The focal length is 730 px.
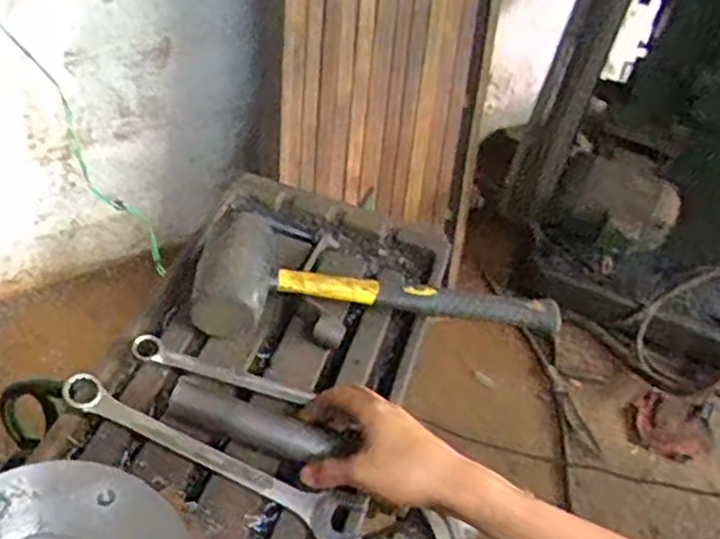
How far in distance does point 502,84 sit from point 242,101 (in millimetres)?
940

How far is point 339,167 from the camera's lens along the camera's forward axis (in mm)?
1565

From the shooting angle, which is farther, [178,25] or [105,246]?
[105,246]

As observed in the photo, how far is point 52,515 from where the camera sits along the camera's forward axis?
0.40m

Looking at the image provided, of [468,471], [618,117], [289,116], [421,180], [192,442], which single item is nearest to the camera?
[468,471]

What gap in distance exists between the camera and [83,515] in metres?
0.40

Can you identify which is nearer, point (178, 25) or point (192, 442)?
point (192, 442)

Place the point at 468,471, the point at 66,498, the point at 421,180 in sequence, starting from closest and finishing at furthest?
the point at 66,498 < the point at 468,471 < the point at 421,180

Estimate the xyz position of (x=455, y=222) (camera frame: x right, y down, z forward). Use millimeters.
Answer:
(223, -114, 1744)

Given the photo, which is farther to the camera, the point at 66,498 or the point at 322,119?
the point at 322,119

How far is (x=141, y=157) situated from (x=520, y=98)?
1325 mm

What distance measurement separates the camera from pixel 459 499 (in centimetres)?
51.0

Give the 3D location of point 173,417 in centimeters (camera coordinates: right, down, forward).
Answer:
(-15.8, 12.4, 61.9)

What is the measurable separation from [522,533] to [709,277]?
1643 mm

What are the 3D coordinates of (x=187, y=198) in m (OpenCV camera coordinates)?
(-0.451, -0.187, 1.870)

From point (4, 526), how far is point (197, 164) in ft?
4.95

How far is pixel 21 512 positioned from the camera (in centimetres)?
39.6

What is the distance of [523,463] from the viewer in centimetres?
168.4

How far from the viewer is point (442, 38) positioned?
1.46 metres

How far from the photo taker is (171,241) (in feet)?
6.26

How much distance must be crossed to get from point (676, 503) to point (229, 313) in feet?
4.56

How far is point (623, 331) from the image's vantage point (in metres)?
2.01

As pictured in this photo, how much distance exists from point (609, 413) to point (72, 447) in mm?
1559
